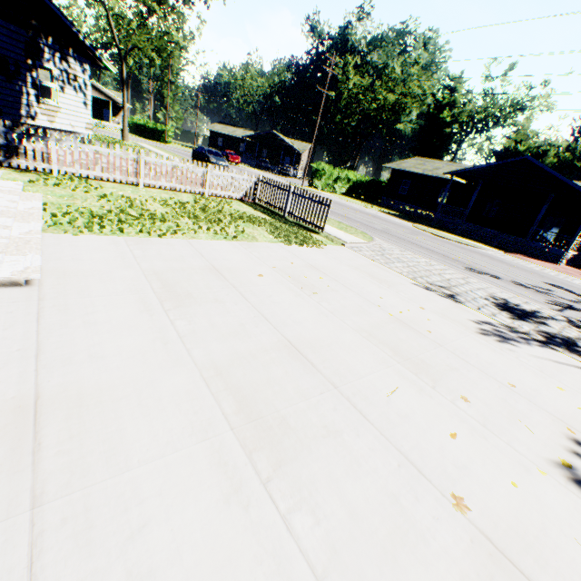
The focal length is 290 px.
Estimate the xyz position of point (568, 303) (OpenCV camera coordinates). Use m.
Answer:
(9.53, 0.45, 9.95)

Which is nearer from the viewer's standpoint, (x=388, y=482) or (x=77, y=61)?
(x=388, y=482)

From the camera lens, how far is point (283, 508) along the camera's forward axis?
1962 millimetres

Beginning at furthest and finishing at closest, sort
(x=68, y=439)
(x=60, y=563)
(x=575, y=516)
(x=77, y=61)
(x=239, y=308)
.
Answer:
(x=77, y=61)
(x=239, y=308)
(x=575, y=516)
(x=68, y=439)
(x=60, y=563)

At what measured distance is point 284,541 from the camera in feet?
5.89

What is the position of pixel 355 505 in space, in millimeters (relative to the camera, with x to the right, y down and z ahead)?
(468, 1549, 2096)

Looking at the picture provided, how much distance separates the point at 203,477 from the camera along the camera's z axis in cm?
203

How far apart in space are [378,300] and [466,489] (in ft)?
12.5

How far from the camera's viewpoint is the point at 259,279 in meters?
5.50

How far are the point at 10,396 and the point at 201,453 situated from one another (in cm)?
154

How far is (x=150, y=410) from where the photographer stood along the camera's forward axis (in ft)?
7.88

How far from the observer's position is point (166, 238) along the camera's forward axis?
6379 millimetres

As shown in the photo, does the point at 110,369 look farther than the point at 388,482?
Yes

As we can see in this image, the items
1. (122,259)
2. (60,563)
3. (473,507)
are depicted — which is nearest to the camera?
(60,563)

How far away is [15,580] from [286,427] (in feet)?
5.74

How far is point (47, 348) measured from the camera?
108 inches

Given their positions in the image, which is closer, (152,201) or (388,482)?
(388,482)

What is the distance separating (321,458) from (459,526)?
3.54ft

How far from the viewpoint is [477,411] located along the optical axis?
341 cm

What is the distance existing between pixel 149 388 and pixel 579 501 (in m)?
3.97

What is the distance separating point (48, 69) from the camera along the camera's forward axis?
15.6 metres

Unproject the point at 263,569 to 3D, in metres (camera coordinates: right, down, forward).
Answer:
(-0.15, 1.58, 1.65)

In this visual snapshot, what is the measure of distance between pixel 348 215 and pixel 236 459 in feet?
57.5
